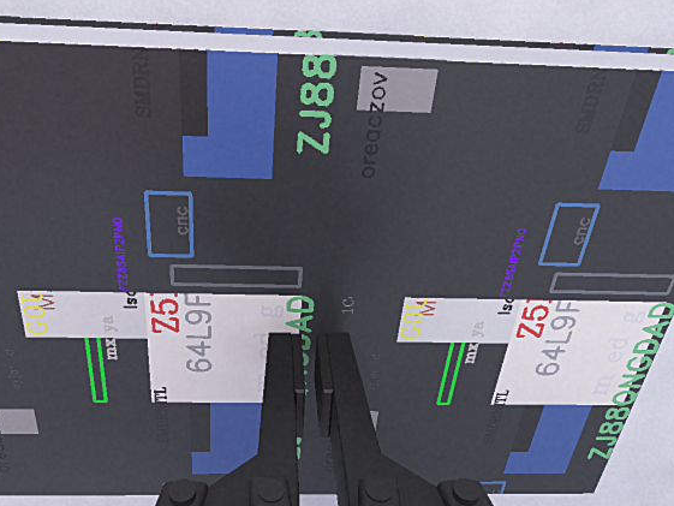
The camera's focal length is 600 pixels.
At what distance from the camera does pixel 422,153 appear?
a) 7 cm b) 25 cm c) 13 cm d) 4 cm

c)

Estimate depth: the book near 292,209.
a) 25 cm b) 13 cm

b)

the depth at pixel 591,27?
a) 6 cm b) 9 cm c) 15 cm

c)

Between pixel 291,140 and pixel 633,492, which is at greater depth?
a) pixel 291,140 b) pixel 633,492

b)

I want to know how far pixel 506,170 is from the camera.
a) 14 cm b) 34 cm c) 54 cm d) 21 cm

a)

